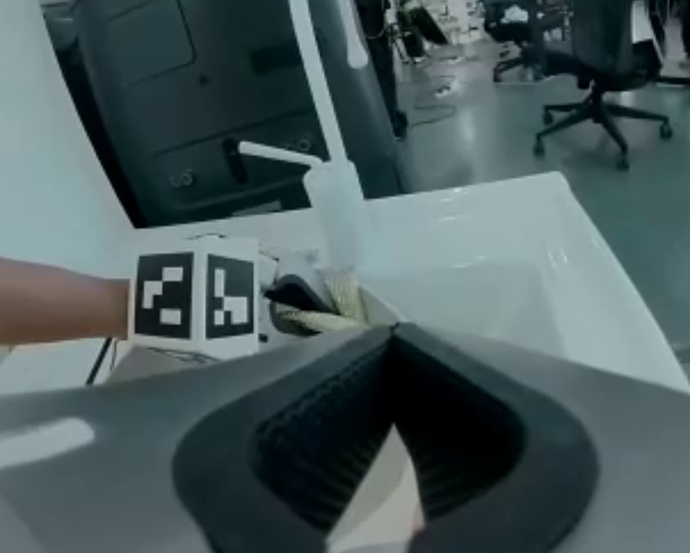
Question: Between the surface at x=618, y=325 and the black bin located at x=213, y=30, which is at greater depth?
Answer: The black bin located at x=213, y=30

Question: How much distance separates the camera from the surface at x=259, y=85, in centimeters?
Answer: 49.9 centimeters

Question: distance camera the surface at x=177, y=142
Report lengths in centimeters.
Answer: 55.8 centimeters

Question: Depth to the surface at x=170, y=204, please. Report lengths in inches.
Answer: 25.0 inches

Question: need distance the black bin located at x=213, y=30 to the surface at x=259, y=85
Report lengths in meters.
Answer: 0.117 meters

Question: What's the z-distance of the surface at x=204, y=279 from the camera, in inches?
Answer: 8.2 inches

